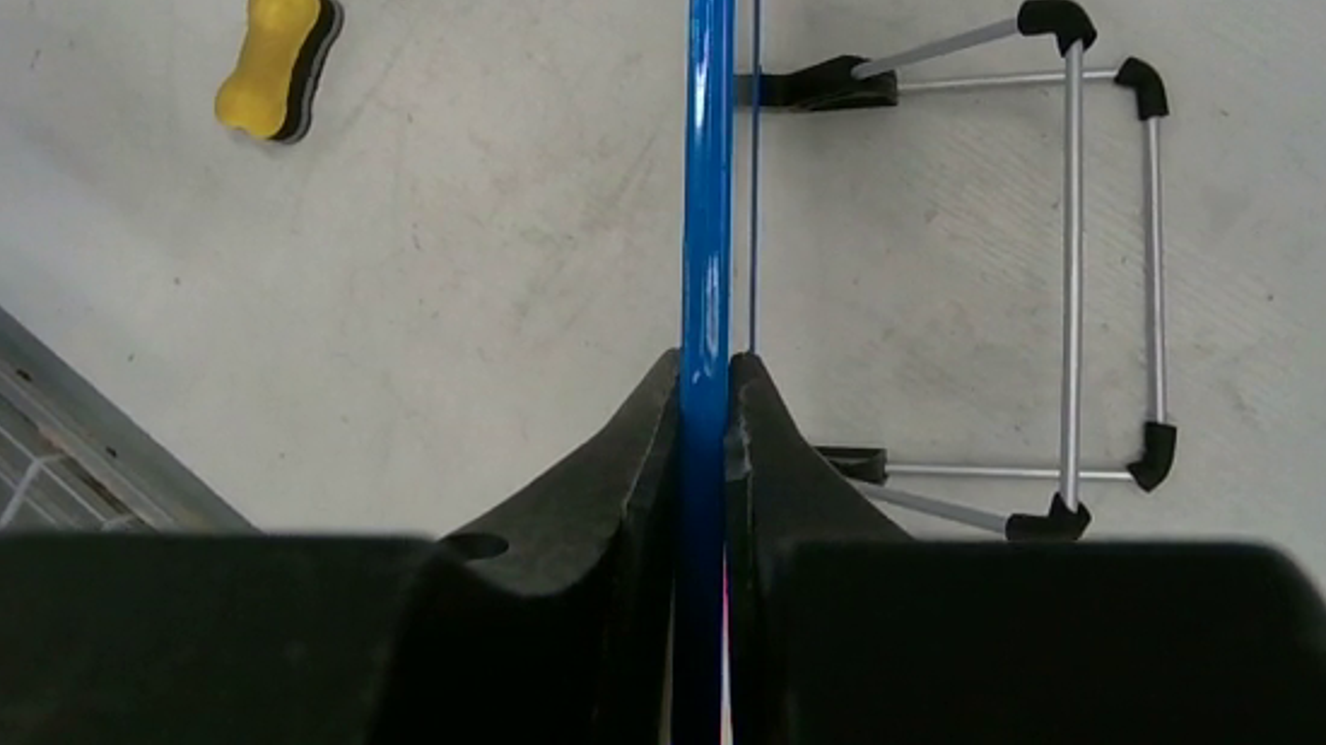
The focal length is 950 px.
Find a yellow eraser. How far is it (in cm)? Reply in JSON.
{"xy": [295, 22], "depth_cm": 42.2}
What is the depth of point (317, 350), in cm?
43.2
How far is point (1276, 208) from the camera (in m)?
0.339
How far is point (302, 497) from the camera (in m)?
0.430
